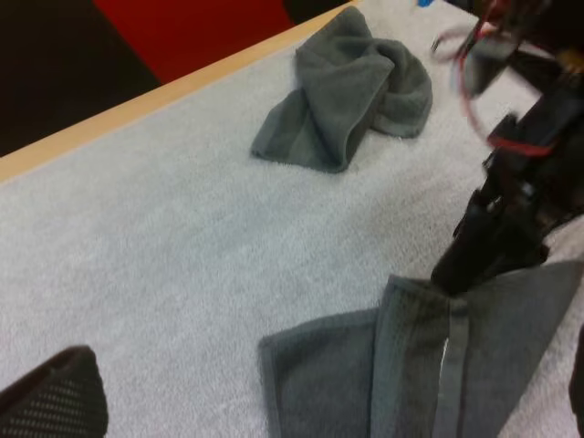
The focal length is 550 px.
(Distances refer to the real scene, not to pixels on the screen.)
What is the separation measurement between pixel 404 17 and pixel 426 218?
14.71 inches

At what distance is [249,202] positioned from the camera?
55.2 centimetres

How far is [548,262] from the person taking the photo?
1.611 feet

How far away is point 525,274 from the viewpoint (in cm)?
48.3

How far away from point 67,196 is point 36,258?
7.8 cm

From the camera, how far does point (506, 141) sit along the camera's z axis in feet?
1.002

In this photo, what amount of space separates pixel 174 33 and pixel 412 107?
58.2cm

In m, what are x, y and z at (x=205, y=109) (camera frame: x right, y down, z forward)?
(-0.115, -0.140, 0.650)

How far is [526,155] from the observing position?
0.304m

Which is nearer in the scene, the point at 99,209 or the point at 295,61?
the point at 99,209

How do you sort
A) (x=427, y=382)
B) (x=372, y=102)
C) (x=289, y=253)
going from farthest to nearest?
(x=372, y=102) → (x=289, y=253) → (x=427, y=382)

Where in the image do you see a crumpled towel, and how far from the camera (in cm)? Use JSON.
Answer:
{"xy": [351, 86], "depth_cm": 62.1}

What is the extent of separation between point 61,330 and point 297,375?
0.201 m

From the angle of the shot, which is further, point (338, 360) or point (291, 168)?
point (291, 168)

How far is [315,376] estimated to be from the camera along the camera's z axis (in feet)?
1.400

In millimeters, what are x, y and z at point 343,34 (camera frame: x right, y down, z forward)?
(51, -252, 723)

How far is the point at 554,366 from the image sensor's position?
0.427 meters

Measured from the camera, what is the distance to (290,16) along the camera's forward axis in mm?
1156
